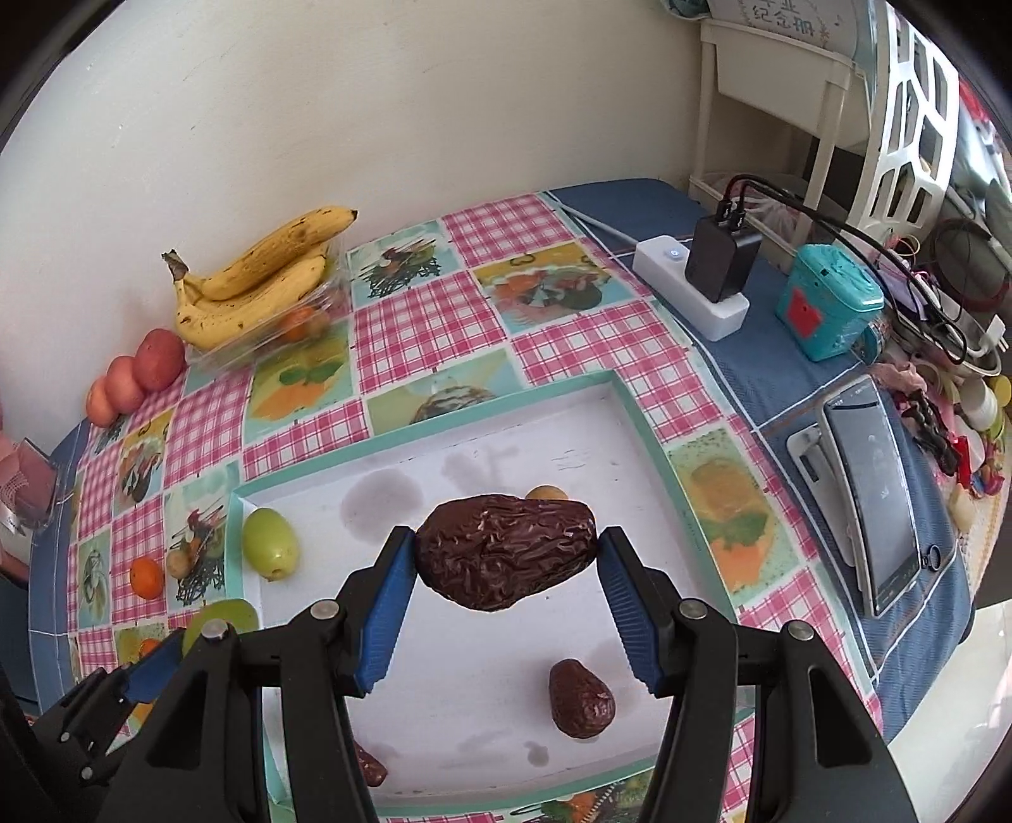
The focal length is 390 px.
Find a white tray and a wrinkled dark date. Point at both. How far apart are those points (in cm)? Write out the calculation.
White tray: pixel (462, 730), depth ≈ 17.0 cm
Wrinkled dark date: pixel (486, 552), depth ≈ 9.7 cm
Gap across the image ≈ 13.5 cm
Depth gap = 17.0 - 9.7 = 7.3 cm
Distance = sqrt(gap across the image^2 + depth gap^2) = sqrt(13.5^2 + 7.3^2) = 15.3 cm
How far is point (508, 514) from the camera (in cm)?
10.4
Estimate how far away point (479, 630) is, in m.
0.199
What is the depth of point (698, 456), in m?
0.237
